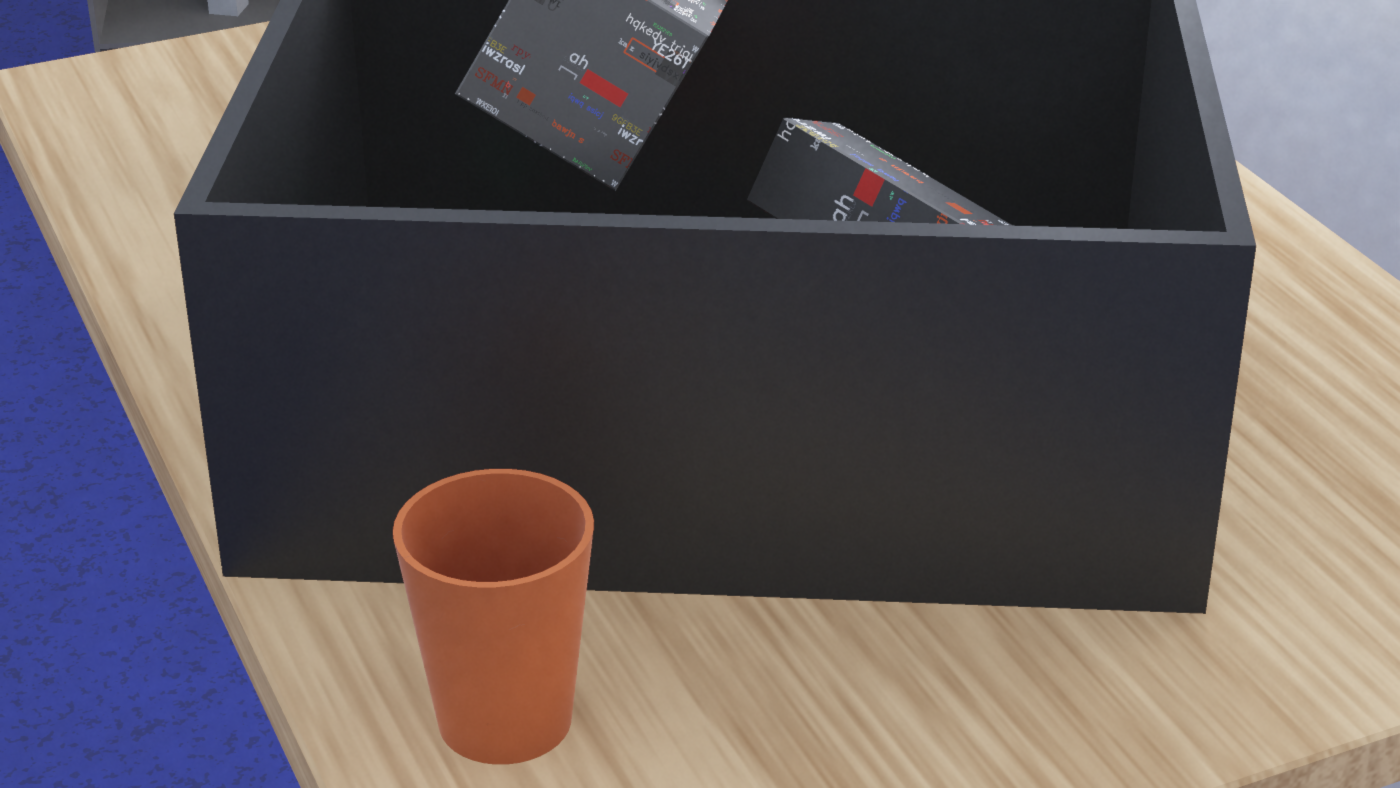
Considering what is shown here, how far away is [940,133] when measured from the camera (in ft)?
3.969

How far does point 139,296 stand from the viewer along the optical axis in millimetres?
1206

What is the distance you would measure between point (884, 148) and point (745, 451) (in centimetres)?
29.6

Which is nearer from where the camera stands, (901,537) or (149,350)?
(901,537)

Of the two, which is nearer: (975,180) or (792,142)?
(792,142)

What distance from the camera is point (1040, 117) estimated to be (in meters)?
1.202

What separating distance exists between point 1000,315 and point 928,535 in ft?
0.345

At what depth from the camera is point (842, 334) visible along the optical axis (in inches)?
36.83

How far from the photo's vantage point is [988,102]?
1199mm

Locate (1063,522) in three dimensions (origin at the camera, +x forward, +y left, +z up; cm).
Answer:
(97.6, -14.3, -5.1)

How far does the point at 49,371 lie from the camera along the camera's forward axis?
107.87 inches

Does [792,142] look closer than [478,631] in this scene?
No

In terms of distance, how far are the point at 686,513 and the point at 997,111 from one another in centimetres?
32.1

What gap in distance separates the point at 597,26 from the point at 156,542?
62.74 inches

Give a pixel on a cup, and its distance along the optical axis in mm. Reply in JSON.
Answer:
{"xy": [501, 628], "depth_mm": 876}

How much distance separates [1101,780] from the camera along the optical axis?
0.914 metres

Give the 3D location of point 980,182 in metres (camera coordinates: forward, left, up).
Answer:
(1.223, -0.138, 0.104)

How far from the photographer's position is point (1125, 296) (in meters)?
0.918
